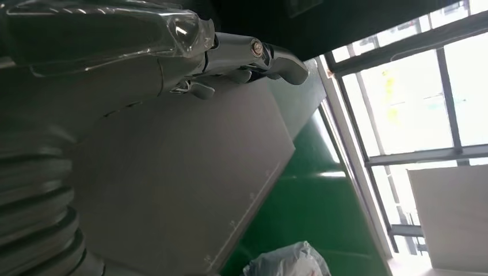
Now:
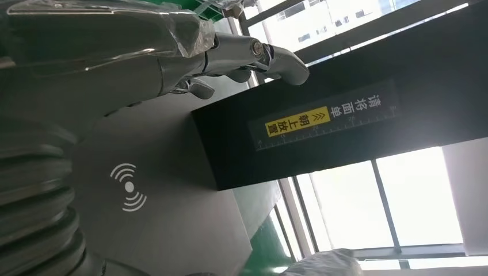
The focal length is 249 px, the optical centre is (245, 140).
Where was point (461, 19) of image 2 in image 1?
out of view
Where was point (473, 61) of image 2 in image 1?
out of view
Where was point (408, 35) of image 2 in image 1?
out of view
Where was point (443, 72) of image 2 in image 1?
out of view
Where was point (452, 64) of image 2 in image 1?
out of view
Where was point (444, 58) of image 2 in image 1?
out of view
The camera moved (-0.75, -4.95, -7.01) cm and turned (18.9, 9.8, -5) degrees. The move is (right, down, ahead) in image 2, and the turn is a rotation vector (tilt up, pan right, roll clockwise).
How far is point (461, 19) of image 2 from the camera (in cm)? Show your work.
In image 1: out of view, so can't triangulate
Estimated depth ≈ 25.2 cm
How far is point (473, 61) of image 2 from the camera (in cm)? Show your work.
In image 1: out of view, so can't triangulate
Estimated depth ≈ 25.4 cm
